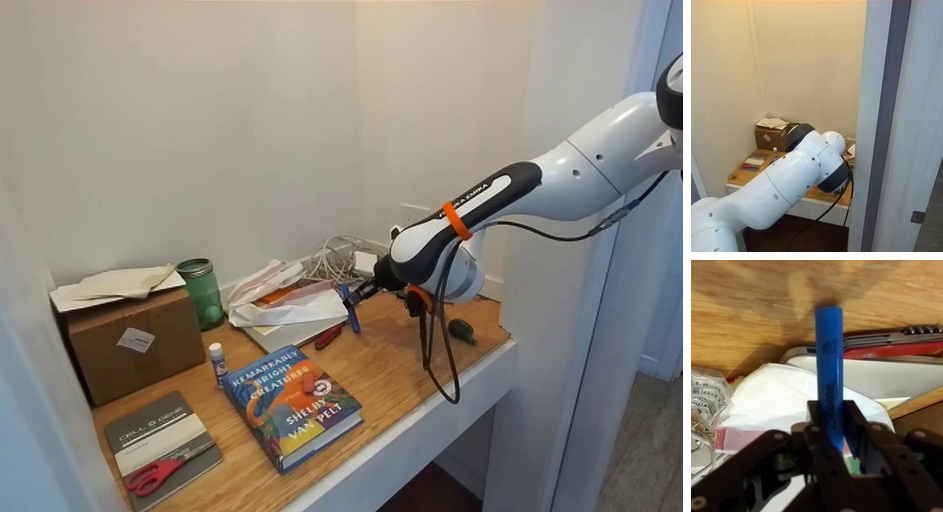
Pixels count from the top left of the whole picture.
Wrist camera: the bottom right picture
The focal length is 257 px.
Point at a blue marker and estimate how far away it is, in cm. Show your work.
Pixel: (829, 361)
Edge pixels: (817, 380), (843, 380)
Size in pixels = 843 − 817 = 26 px
Actual size ≈ 1.6 cm
Depth = focal length × actual size / size in pixels = 257 × 1.6 / 26 = 15.8 cm
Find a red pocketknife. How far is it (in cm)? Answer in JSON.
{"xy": [896, 350], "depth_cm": 20.1}
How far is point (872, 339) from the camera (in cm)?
19.4
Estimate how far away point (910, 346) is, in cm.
19.7
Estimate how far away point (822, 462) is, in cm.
9.3
